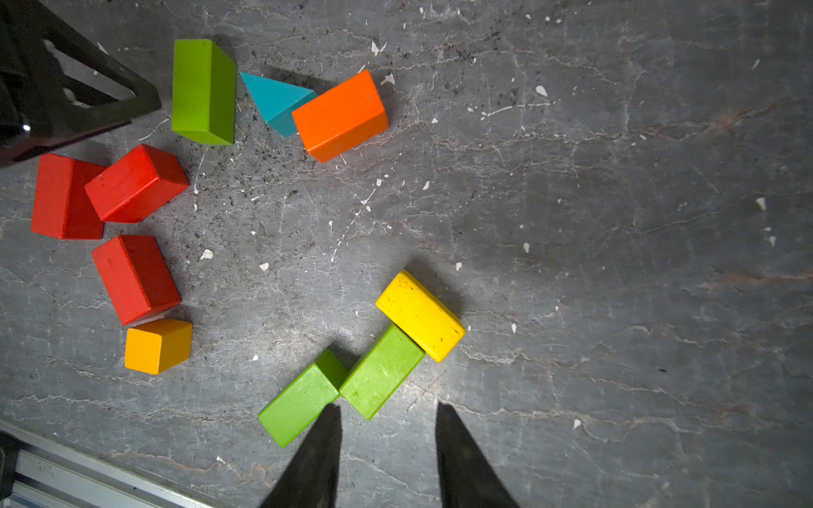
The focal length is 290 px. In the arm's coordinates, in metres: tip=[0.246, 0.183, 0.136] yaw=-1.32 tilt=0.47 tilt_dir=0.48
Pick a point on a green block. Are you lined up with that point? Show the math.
Green block: pixel (204, 75)
Going straight down, the gripper lands at: (411, 333)
Gap right in the image ≈ -0.147 m
Gap up in the image ≈ 0.167 m
Image right, in the arm's axes = (cos(yaw), sin(yaw)) = (cos(-1.32), sin(-1.32)) = (0.248, -0.969)
Image up, in the arm's axes = (-sin(yaw), cos(yaw)) = (0.969, 0.248)
Move = gap right · image right + gap up · image up = -0.147 · (0.248, -0.969) + 0.167 · (0.969, 0.248) = (0.125, 0.184) m
Target = tip + move = (0.246, 0.183) + (0.125, 0.184) = (0.371, 0.367) m
Length of the move = √(0.125² + 0.184²) = 0.222 m
Lined up (within 0.02 m)? 0.222 ≥ 0.02, so no
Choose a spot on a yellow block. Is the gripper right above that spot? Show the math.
Yellow block: pixel (410, 305)
Going straight down, the gripper lands at: (411, 333)
Gap right in the image ≈ -0.001 m
Gap up in the image ≈ 0.018 m
Image right, in the arm's axes = (cos(yaw), sin(yaw)) = (cos(-1.32), sin(-1.32)) = (0.248, -0.969)
Image up, in the arm's axes = (-sin(yaw), cos(yaw)) = (0.969, 0.248)
Move = gap right · image right + gap up · image up = -0.001 · (0.248, -0.969) + 0.018 · (0.969, 0.248) = (0.017, 0.005) m
Target = tip + move = (0.246, 0.183) + (0.017, 0.005) = (0.263, 0.188) m
Length of the move = √(0.017² + 0.005²) = 0.018 m
Lined up (within 0.02 m)? 0.018 < 0.02, so yes
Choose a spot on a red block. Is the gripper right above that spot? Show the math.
Red block: pixel (136, 186)
Going straight down, the gripper lands at: (411, 333)
Gap right in the image ≈ -0.205 m
Gap up in the image ≈ 0.096 m
Image right, in the arm's axes = (cos(yaw), sin(yaw)) = (cos(-1.32), sin(-1.32)) = (0.248, -0.969)
Image up, in the arm's axes = (-sin(yaw), cos(yaw)) = (0.969, 0.248)
Move = gap right · image right + gap up · image up = -0.205 · (0.248, -0.969) + 0.096 · (0.969, 0.248) = (0.042, 0.222) m
Target = tip + move = (0.246, 0.183) + (0.042, 0.222) = (0.288, 0.405) m
Length of the move = √(0.042² + 0.222²) = 0.226 m
Lined up (within 0.02 m)? 0.226 ≥ 0.02, so no
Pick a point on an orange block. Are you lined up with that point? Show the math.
Orange block: pixel (343, 117)
Going straight down, the gripper lands at: (411, 333)
Gap right in the image ≈ -0.047 m
Gap up in the image ≈ 0.136 m
Image right, in the arm's axes = (cos(yaw), sin(yaw)) = (cos(-1.32), sin(-1.32)) = (0.248, -0.969)
Image up, in the arm's axes = (-sin(yaw), cos(yaw)) = (0.969, 0.248)
Move = gap right · image right + gap up · image up = -0.047 · (0.248, -0.969) + 0.136 · (0.969, 0.248) = (0.120, 0.079) m
Target = tip + move = (0.246, 0.183) + (0.120, 0.079) = (0.366, 0.262) m
Length of the move = √(0.120² + 0.079²) = 0.144 m
Lined up (within 0.02 m)? 0.144 ≥ 0.02, so no
